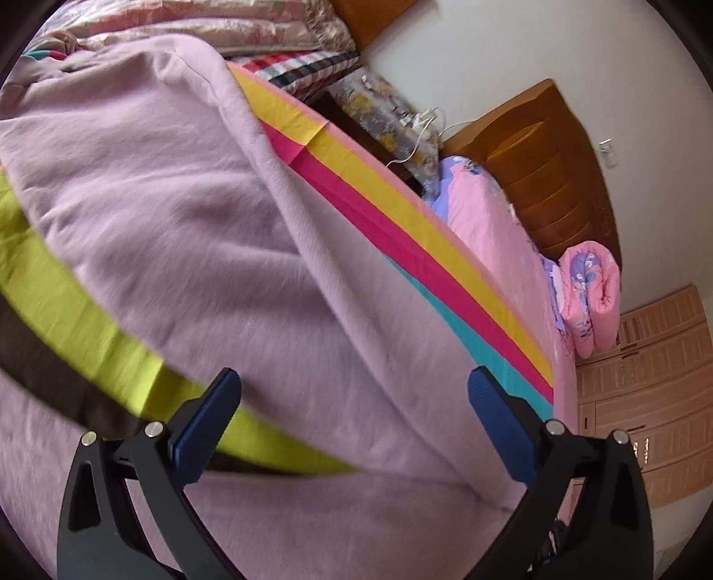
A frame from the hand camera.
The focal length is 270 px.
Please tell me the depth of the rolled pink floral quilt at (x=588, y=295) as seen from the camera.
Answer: 1071 millimetres
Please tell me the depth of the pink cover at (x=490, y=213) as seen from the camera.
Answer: 863 millimetres
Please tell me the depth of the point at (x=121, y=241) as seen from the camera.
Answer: 97 millimetres
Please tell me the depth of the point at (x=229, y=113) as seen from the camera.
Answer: 156 millimetres
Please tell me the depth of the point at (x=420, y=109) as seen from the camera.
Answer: 1098 millimetres
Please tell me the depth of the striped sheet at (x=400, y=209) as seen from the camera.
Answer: 273 millimetres
